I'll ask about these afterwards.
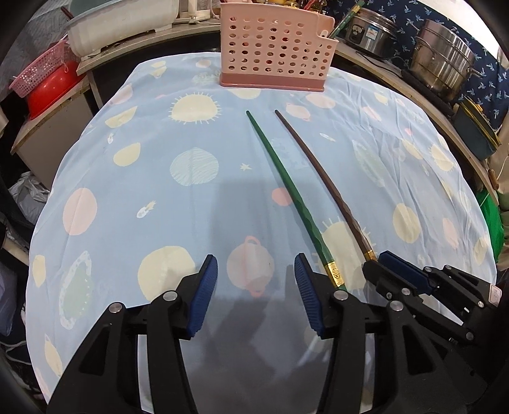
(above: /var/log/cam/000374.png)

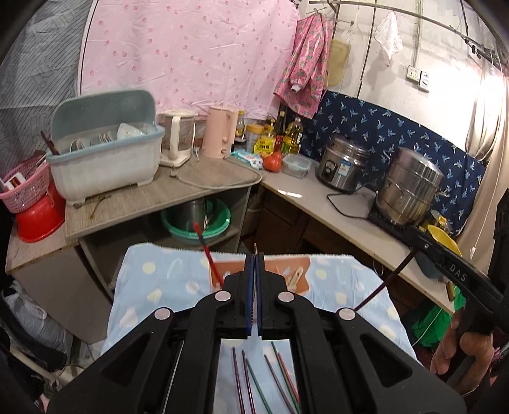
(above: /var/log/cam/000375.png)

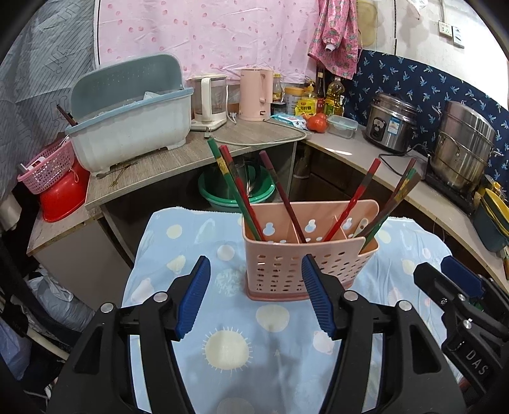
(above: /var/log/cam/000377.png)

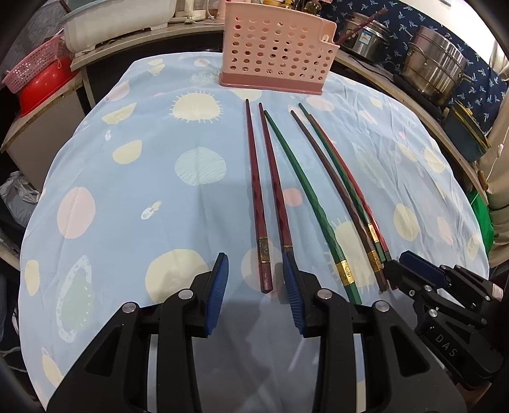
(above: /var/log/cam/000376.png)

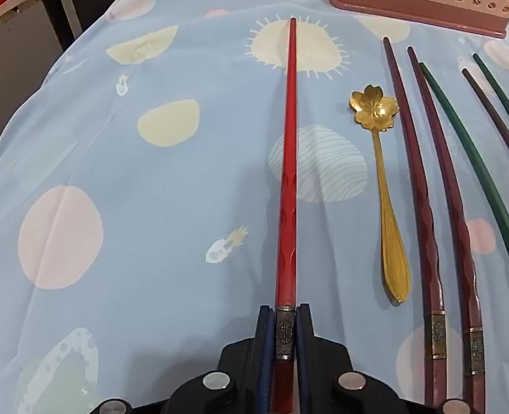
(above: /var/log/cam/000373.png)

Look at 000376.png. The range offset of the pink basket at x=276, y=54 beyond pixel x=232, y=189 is 62 mm.
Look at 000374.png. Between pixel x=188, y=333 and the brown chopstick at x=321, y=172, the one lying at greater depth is the brown chopstick at x=321, y=172.
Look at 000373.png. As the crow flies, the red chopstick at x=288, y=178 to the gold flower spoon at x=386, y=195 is 47 mm.
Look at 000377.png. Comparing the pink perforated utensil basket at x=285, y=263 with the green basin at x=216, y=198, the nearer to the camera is the pink perforated utensil basket.
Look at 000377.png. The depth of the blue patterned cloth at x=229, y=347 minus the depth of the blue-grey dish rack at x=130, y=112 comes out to -174 mm.
